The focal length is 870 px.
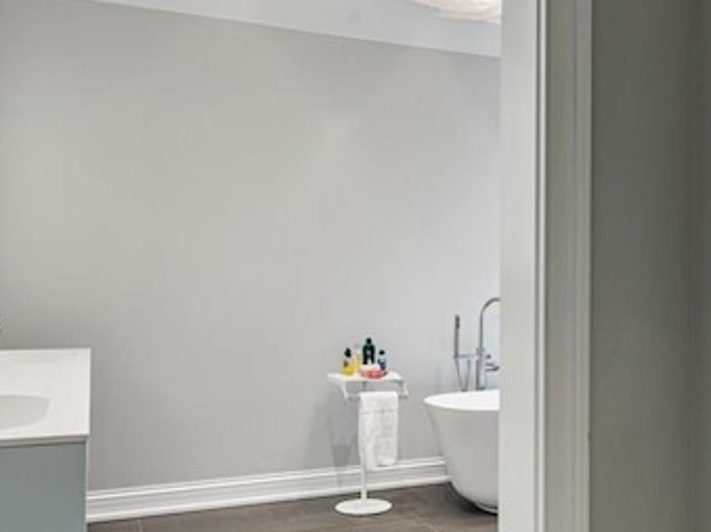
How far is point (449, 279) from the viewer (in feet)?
14.5

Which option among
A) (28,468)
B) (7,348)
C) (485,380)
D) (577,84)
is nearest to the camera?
(577,84)

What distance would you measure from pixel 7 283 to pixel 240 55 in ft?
4.55

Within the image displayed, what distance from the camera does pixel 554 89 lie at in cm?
120

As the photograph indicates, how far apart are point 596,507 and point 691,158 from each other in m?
0.54

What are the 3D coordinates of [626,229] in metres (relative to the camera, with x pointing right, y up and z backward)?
(0.40, 0.05, -1.23)

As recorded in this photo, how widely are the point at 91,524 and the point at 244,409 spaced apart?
77 cm

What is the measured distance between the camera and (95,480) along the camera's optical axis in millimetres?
3918

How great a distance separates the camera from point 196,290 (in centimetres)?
403

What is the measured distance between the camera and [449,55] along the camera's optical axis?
4.38m

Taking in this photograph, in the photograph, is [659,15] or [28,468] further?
[28,468]

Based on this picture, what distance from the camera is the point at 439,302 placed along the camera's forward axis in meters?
4.41

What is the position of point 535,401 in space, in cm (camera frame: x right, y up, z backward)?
(26, -19, -121)

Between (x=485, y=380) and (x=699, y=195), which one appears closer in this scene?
(x=699, y=195)

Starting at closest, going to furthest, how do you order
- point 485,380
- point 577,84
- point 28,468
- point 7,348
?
1. point 577,84
2. point 28,468
3. point 7,348
4. point 485,380

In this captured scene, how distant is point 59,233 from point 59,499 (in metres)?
2.15

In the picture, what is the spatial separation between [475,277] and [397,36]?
128 cm

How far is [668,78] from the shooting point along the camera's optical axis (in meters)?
1.26

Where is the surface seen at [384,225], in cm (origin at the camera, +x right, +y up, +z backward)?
(15, 20, -430)

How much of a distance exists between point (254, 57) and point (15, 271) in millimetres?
1371

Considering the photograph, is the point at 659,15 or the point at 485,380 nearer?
the point at 659,15

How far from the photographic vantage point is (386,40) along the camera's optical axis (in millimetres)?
4265

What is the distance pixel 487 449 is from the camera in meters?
3.74
